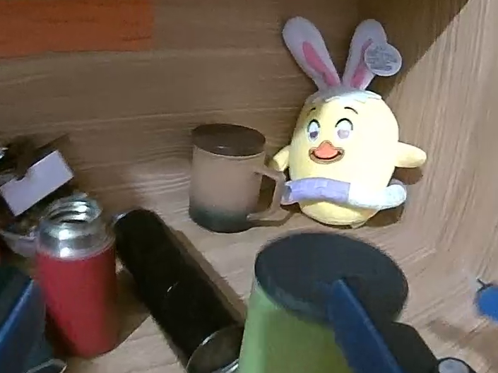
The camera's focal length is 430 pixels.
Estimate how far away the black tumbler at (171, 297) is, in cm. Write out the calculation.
Actual size ≈ 5.8 cm
Edges: (149, 311), (207, 275)
Size in pixels = √((207 − 149)² + (311 − 275)²) = 68 px
Depth = focal length × actual size / size in pixels = 430 × 5.8 / 68 = 36.7 cm
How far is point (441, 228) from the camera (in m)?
0.50
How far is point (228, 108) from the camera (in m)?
0.57
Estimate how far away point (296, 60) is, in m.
0.57
